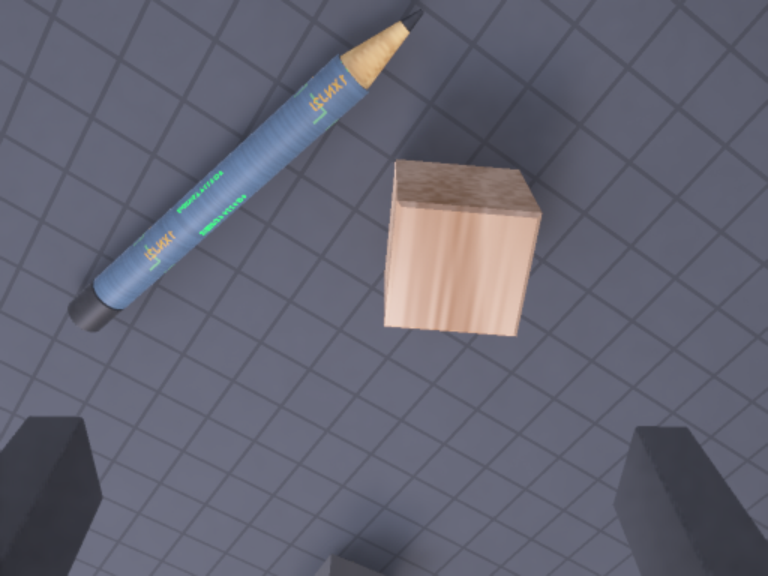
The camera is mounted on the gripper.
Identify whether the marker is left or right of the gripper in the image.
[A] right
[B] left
B
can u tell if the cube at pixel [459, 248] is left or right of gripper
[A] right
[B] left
A
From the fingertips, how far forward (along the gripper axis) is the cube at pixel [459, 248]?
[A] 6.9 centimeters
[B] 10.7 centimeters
A
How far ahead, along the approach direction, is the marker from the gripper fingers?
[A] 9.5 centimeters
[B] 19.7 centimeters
A
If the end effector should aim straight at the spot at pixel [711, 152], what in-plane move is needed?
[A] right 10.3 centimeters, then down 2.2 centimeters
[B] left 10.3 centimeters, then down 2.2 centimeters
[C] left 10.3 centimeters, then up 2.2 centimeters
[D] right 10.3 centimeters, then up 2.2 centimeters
D
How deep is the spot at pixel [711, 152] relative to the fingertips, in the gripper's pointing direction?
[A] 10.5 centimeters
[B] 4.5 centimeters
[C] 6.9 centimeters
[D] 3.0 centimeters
A
